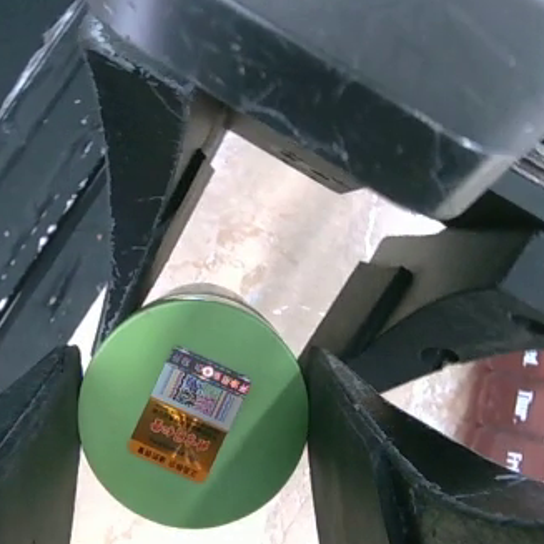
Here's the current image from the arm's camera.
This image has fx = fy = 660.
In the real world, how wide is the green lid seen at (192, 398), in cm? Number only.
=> 4.9
